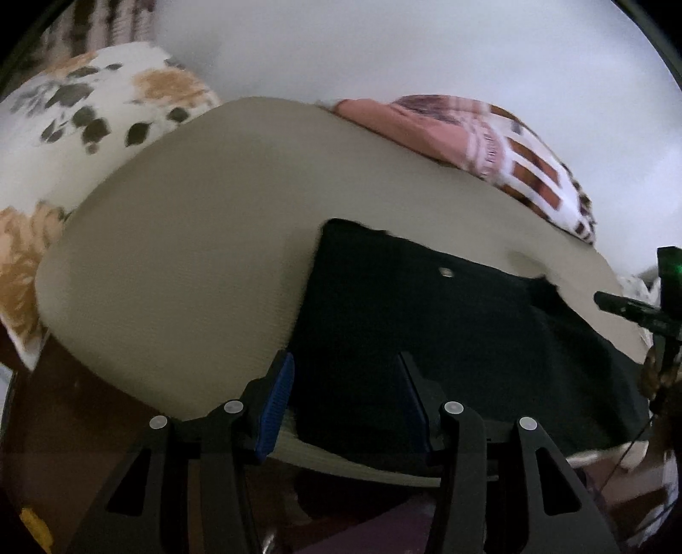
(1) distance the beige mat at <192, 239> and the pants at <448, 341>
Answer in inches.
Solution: About 9.1 in, straight-line.
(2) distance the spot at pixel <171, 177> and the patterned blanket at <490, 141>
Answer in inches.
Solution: About 21.2 in, straight-line.
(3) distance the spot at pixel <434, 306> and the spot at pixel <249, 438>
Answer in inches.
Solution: About 6.3 in, straight-line.
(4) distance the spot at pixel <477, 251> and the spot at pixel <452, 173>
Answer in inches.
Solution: About 8.5 in, straight-line.
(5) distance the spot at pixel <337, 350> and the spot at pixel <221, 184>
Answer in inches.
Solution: About 9.1 in, straight-line.
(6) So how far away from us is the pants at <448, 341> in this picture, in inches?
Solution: I'd say 7.0 in.
